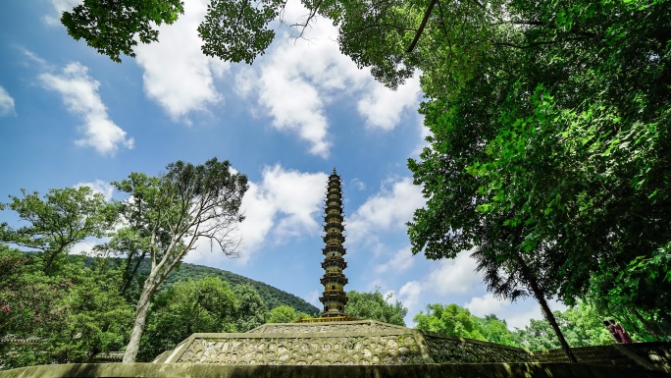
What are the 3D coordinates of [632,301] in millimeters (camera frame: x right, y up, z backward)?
(6779, -2577, -6352)

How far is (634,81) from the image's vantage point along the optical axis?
5031 mm

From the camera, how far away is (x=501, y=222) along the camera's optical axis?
8.49 meters

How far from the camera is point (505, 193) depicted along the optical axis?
18.4 ft

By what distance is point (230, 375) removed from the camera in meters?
2.19

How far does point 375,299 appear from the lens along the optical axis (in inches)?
1902

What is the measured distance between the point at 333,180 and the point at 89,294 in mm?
24287

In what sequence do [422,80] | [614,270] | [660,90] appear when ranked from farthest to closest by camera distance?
[422,80]
[614,270]
[660,90]

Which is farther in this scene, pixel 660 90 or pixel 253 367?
pixel 660 90

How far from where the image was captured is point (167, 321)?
22.7m

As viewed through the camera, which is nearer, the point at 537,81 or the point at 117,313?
the point at 537,81

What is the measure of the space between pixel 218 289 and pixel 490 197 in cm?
2619

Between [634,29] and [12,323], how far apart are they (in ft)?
68.9

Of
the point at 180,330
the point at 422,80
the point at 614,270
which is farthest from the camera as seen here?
the point at 180,330

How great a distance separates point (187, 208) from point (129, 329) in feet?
37.8

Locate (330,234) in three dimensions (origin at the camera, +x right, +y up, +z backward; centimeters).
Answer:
(-59, -489, -3016)

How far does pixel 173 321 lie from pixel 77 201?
11.7 m

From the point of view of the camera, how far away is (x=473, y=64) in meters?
5.84

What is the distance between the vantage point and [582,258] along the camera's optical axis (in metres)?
6.02

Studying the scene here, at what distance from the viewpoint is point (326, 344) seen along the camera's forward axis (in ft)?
28.6

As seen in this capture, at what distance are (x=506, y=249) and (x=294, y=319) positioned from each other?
35495 mm

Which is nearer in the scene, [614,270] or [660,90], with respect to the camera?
[660,90]

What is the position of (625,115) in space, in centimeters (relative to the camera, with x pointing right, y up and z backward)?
(513, 130, -492)
